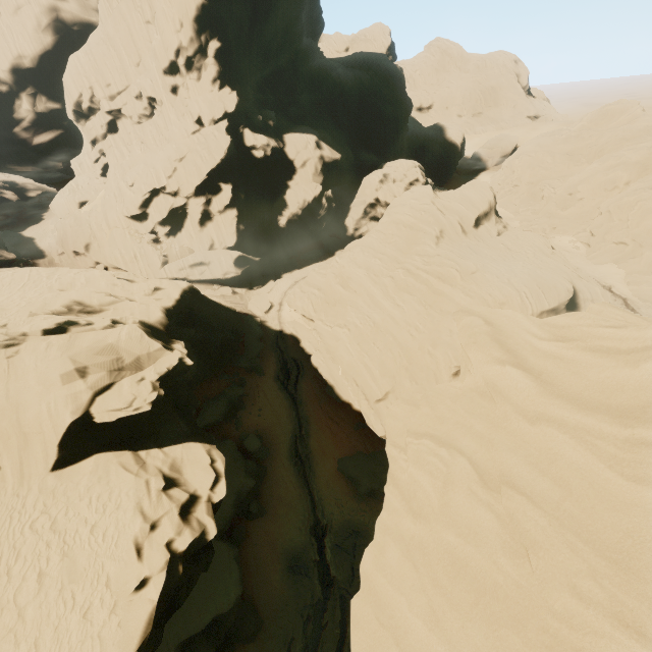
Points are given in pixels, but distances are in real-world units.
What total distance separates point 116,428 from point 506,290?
3017 centimetres

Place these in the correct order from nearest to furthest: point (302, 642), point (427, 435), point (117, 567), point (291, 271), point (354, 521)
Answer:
point (427, 435), point (117, 567), point (302, 642), point (354, 521), point (291, 271)

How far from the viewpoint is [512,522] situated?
277 inches

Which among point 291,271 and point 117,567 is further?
point 291,271

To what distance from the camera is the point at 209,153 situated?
45.2m

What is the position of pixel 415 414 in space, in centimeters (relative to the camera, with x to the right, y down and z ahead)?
(308, 305, 1128)

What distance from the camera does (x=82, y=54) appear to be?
174 ft

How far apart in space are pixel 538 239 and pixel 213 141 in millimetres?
43732

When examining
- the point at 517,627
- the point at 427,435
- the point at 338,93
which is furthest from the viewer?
the point at 338,93

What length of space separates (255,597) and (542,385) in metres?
26.3

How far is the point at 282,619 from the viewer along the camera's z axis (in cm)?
2314

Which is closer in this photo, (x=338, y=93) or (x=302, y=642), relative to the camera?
(x=302, y=642)

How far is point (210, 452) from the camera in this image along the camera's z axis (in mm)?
16391

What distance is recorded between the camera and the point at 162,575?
418 inches

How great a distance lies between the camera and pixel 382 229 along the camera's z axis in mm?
39094

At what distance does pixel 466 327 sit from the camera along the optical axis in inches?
415

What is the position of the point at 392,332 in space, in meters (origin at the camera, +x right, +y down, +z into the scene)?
(6.12, 0.61, 29.91)

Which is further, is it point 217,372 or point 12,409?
point 217,372

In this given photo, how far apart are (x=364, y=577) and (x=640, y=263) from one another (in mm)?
47567

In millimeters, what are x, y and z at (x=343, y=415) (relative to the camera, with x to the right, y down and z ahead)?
(1805, 9023, 33000)

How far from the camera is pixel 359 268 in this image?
35531 mm

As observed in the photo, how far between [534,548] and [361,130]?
235ft

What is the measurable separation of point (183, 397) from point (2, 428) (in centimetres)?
865
